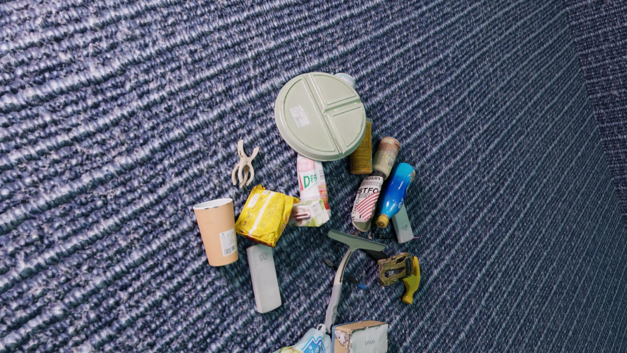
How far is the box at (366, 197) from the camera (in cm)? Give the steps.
Opposite edges: (376, 170), (357, 230)
Real size ≈ 16.6 cm
Size in pixels = √((376 - 357)² + (230 - 170)²) = 63 px
Focal length ≈ 450 px
Depth = focal length × real size / size in pixels = 450 × 16.6 / 63 = 118.6 cm
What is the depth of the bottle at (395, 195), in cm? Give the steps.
Opposite edges: (409, 164), (379, 227)
Real size ≈ 19.3 cm
Size in pixels = √((409 - 379)² + (227 - 164)²) = 70 px
Depth = focal length × real size / size in pixels = 450 × 19.3 / 70 = 124.1 cm
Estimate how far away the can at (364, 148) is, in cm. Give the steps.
Opposite edges: (366, 118), (366, 174)
Real size ≈ 14.7 cm
Size in pixels = 174 - 118 = 56 px
Depth = focal length × real size / size in pixels = 450 × 14.7 / 56 = 118.1 cm
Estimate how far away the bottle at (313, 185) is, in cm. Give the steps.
Opposite edges: (298, 154), (329, 216)
Real size ≈ 16.5 cm
Size in pixels = √((329 - 298)² + (216 - 154)²) = 69 px
Depth = focal length × real size / size in pixels = 450 × 16.5 / 69 = 107.6 cm
